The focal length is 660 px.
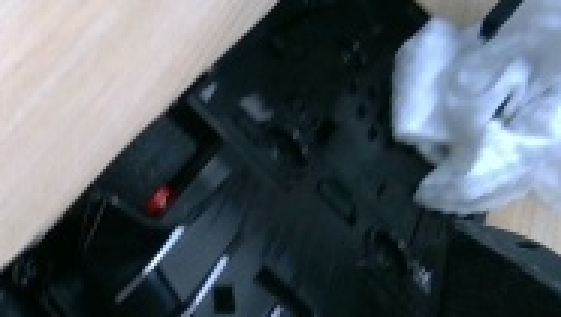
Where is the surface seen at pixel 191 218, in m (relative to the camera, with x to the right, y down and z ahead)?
(-0.012, 0.008, 0.088)

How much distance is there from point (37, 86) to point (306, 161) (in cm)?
8.1

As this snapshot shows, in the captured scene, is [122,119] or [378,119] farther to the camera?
[122,119]

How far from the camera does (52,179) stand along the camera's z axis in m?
0.14

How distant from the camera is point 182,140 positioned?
97 mm

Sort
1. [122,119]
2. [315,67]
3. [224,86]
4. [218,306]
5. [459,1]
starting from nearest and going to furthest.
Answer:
[218,306]
[224,86]
[315,67]
[122,119]
[459,1]

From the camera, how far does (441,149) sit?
0.13 meters

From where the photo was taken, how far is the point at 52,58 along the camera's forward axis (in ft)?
0.54

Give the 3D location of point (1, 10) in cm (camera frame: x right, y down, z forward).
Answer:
(-7.4, -3.9, 16.7)

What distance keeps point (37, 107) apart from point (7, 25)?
2.9 centimetres

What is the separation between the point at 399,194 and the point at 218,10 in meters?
0.11

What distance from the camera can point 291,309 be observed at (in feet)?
0.29

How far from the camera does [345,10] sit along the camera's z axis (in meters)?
0.15

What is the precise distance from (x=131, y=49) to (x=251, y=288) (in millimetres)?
108

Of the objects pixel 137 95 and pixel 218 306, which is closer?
pixel 218 306

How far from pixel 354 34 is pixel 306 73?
0.03 metres

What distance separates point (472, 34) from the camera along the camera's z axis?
15.3 cm

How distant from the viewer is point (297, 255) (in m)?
0.10

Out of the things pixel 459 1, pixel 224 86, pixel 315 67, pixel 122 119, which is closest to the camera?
pixel 224 86

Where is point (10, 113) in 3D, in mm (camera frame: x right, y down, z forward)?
(-63, -11, 146)

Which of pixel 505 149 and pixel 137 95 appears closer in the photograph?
pixel 505 149

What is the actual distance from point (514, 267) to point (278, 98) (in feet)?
0.16

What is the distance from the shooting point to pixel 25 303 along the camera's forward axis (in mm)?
89
